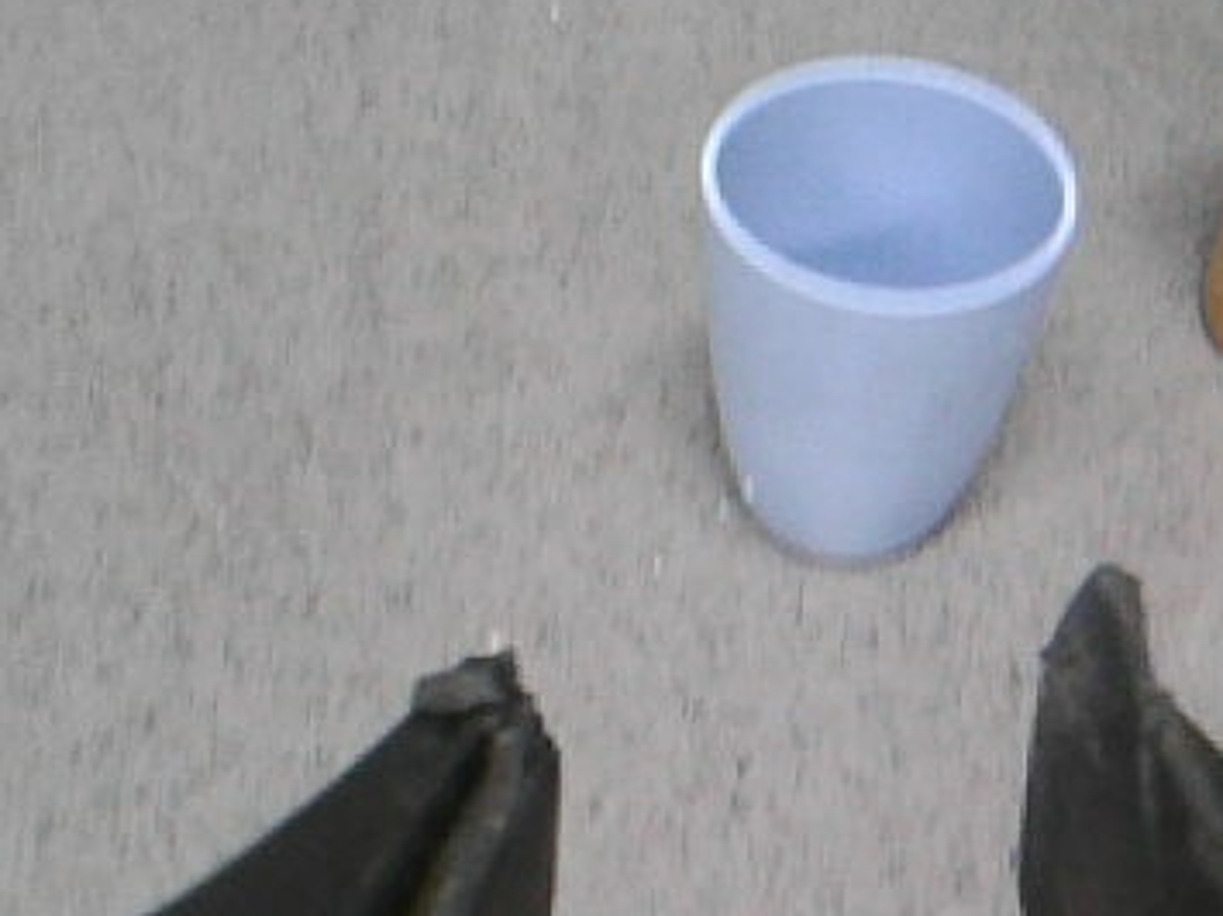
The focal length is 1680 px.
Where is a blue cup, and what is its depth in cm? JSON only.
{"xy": [887, 198], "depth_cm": 39.7}
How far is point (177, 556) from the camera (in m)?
0.40
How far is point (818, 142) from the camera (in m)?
0.38
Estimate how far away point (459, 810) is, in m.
0.10
